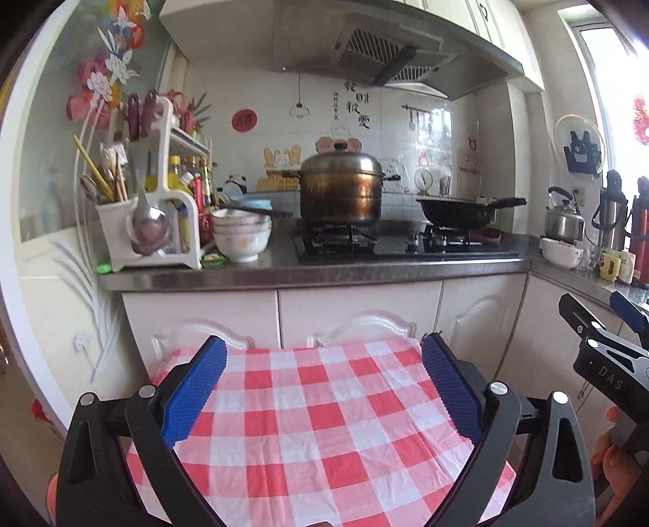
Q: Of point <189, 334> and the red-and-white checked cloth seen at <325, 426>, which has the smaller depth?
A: The red-and-white checked cloth seen at <325, 426>
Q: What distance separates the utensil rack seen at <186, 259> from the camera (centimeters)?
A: 45.9 centimeters
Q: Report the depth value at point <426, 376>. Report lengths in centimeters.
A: 45.6 centimeters
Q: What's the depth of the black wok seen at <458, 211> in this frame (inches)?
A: 27.9 inches
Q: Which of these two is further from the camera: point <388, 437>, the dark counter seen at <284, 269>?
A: The dark counter seen at <284, 269>
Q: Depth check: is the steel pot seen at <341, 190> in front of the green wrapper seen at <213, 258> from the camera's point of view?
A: No
